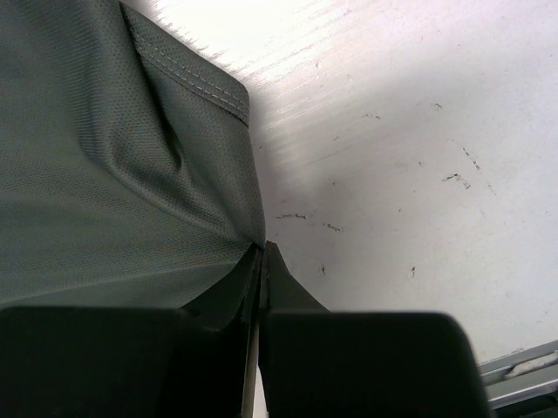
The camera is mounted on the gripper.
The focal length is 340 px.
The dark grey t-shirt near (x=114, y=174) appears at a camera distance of 15.6 centimetres.
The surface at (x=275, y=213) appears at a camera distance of 17.9 centimetres.
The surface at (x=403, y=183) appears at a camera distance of 17.4 centimetres.
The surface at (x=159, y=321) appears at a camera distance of 3.3 centimetres.
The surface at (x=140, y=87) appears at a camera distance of 14.5 centimetres.
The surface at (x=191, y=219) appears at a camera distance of 16.6 centimetres.
